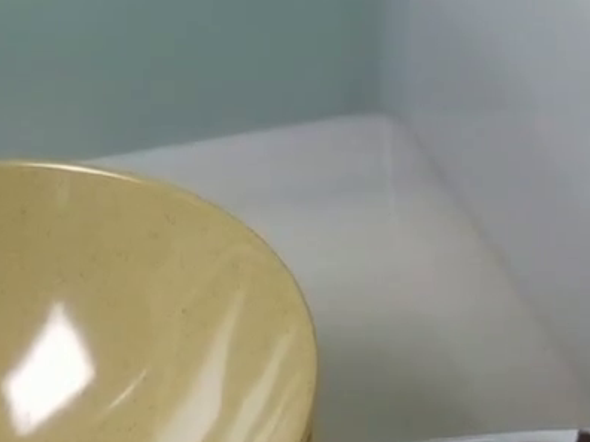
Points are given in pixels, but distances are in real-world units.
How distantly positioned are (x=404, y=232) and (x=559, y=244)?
3.91 inches

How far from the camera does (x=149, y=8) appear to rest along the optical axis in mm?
652

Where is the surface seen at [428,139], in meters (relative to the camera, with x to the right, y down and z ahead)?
(0.063, -0.039, 0.658)

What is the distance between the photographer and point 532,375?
0.525 metres

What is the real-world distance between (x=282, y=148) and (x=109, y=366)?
27.2 cm

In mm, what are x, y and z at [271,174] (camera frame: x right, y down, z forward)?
(-11, -23, 662)

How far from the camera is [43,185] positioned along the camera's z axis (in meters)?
0.447

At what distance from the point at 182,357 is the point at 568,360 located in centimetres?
17.9

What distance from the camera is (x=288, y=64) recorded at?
0.682m

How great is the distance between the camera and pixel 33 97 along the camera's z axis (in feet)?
2.170

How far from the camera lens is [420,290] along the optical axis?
57.4cm

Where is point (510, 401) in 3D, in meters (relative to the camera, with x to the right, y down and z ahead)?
(0.078, 0.066, 0.514)

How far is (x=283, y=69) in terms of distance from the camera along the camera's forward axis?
0.683 m

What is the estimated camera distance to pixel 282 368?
0.369m

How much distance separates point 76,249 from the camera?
1.452 feet

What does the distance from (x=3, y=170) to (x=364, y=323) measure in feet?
0.578

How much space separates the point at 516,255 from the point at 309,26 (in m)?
0.175

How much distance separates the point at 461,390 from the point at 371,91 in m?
0.223
